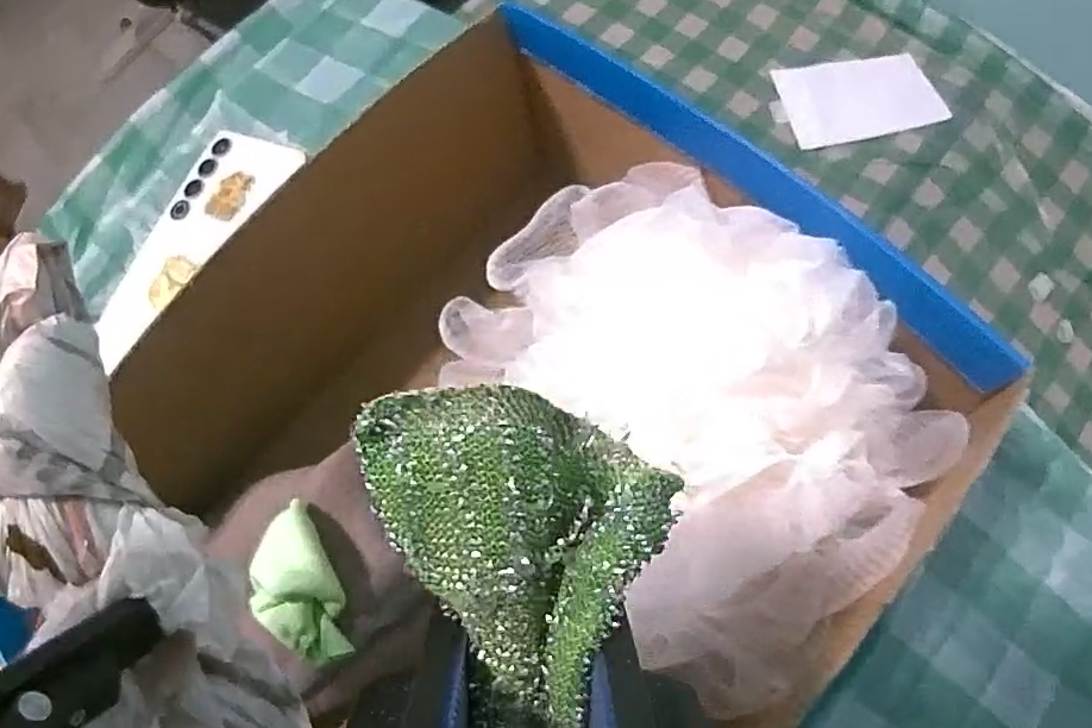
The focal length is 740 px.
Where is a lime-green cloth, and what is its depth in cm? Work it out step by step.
Location: (295, 585)
Endpoints: (265, 528), (326, 663)
Apparent size = √((326 − 265)² + (663 − 528)²) = 148 px
Physical size ≈ 5.4 cm
Depth = focal length × physical size ÷ apparent size = 740 × 5.4 ÷ 148 = 27.0 cm
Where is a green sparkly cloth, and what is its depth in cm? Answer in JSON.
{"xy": [527, 520], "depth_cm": 10.3}
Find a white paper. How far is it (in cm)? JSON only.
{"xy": [877, 96], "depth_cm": 68.9}
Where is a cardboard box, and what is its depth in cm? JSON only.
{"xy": [308, 317], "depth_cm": 28.7}
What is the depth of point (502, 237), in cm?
33.4
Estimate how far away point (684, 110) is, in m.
0.215
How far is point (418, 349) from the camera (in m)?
0.326
